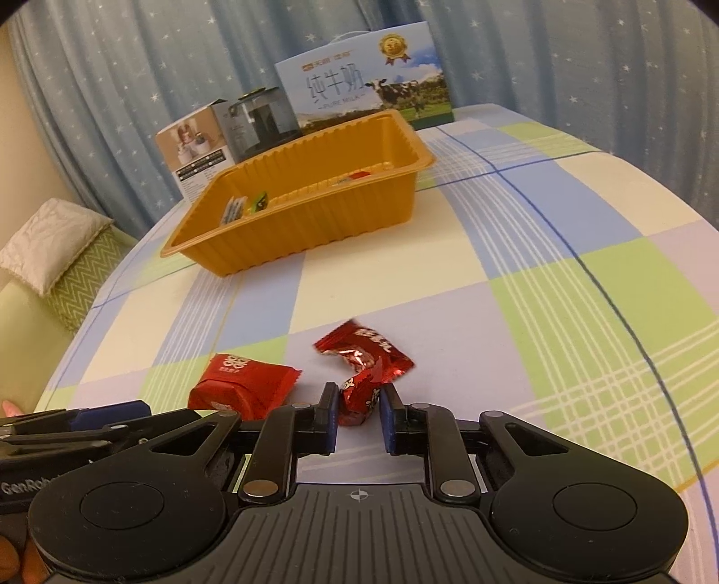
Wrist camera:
Are the camera and the surface at (x=342, y=69) less than 21cm apart?
no
Does the surface at (x=613, y=105) appear closer to the camera than the surface at (x=275, y=74) in this picture?
yes
In three-dimensional space, how far apart are the surface at (x=275, y=74) and the surface at (x=371, y=448)? Answer in a sentence.
The distance is about 92.2cm.
Along the viewing direction, how far away is the surface at (x=371, y=448)? Tell me briefly.
16.1cm from the camera.
depth of the surface at (x=583, y=421)
Tell me briefly.
Approximately 13.0cm.
